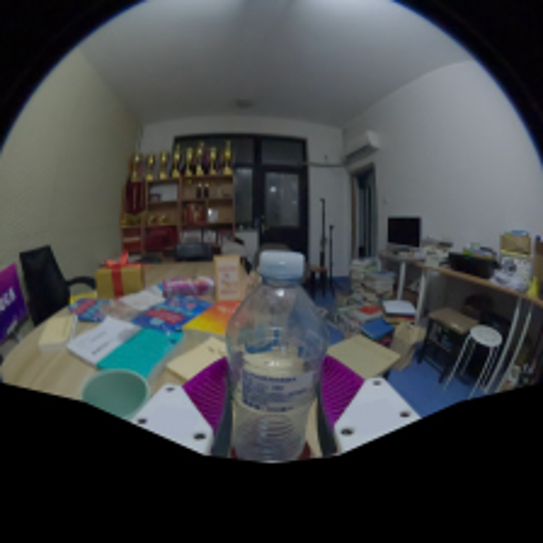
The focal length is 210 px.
Q1. What's the distance from my viewpoint to the cluttered table at (146, 340)?
A1. That's 38.4 cm.

Q2. For this image, determine the depth of the teal cup at (112, 391).
A2. 15.0 cm, roughly.

Q3. Range to the white screw cap at (282, 265)?
A3. Depth: 10.2 cm.

Q4. Which would the camera see as farther away: the surface at (190, 374) or the surface at (294, 299)?
A4. That's the surface at (190, 374).

Q5. Looking at this photo, what's the depth of the surface at (267, 93)?
A5. It's roughly 227.5 cm from the lens.

Q6. Let me know the depth of the surface at (403, 279).
A6. It's 201.0 cm away.

Q7. Which object, the surface at (432, 187) or the surface at (381, 180), has more distance to the camera?
A7. The surface at (381, 180) is the more distant one.

